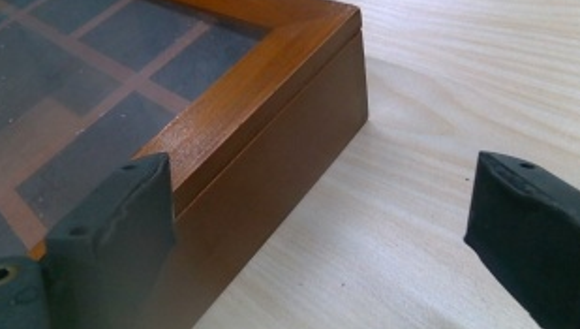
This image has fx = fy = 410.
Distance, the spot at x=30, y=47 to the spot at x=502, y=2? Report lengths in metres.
0.255 metres.

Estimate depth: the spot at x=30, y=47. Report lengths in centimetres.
20.1 centimetres.

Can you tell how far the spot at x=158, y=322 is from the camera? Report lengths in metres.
0.133 metres.

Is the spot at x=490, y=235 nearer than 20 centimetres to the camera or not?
Yes.

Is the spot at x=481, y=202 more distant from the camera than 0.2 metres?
No.

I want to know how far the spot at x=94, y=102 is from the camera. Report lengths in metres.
0.161 metres.

